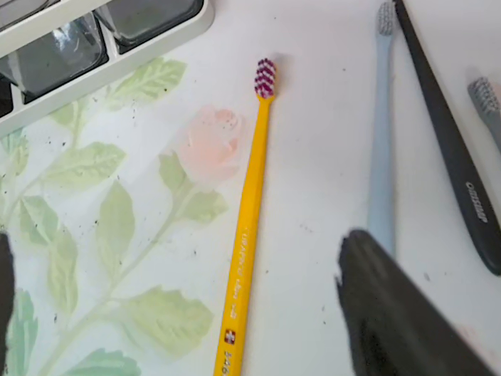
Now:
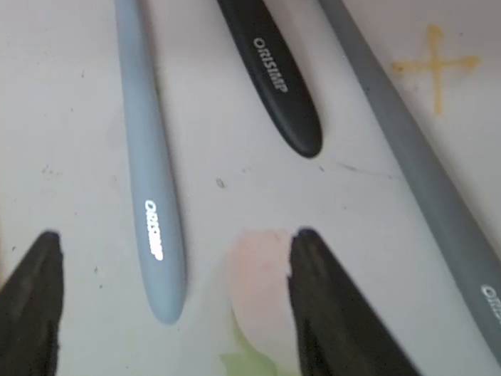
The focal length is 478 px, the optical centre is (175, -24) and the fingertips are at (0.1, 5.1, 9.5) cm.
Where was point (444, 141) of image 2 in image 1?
out of view
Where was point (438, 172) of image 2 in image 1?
out of view
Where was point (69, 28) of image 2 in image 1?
[339, 142]
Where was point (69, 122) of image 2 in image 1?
[326, 199]
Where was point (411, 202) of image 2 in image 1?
out of view
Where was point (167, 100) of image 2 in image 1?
[397, 206]
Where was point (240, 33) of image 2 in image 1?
[455, 177]
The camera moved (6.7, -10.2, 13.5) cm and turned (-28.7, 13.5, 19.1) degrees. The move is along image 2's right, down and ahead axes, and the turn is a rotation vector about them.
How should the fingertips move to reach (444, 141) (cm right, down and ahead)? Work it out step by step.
Same point in image 1: out of view, so can't triangulate
Estimated depth ≈ 15.7 cm
Right of the camera ≈ 8.9 cm
Down from the camera ≈ 5.0 cm
Offset = (right, down, depth) − fingertips = (8.9, 5.0, 15.7) − (0.1, 5.1, 9.5) = (8.8, -0.1, 6.2) cm
Between the fingers? no
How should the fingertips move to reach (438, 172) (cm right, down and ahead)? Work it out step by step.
Same point in image 1: out of view, so can't triangulate
Estimated depth ≈ 15.3 cm
Right of the camera ≈ 8.4 cm
Down from the camera ≈ 5.8 cm
Offset = (right, down, depth) − fingertips = (8.4, 5.8, 15.3) − (0.1, 5.1, 9.5) = (8.3, 0.7, 5.8) cm
Between the fingers? no
